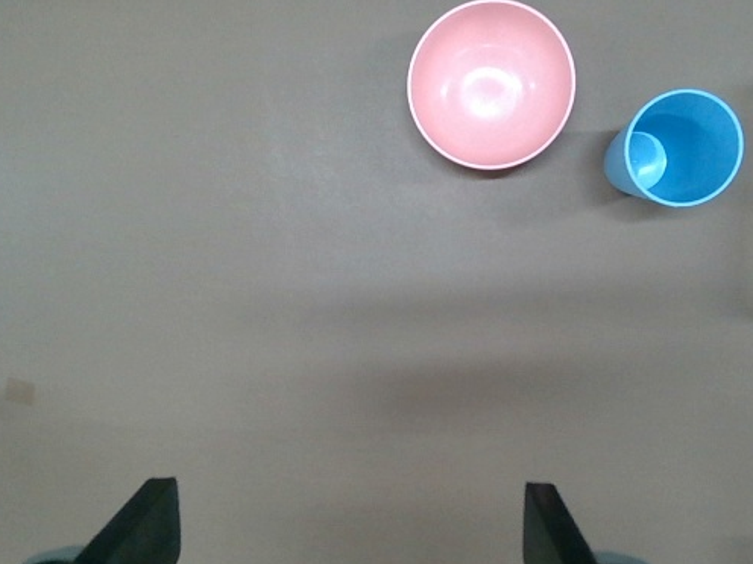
(1) Would moving the gripper 0.93 meters in its pointing direction leave it still before the pink bowl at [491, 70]? Answer yes or no.
Solution: No
(2) left or right of the jaws: the pink bowl
Solution: Right
(3) Does pointing the jaws straight at the pink bowl require an upward or a downward shift in the gripper camera image?
Solution: Up
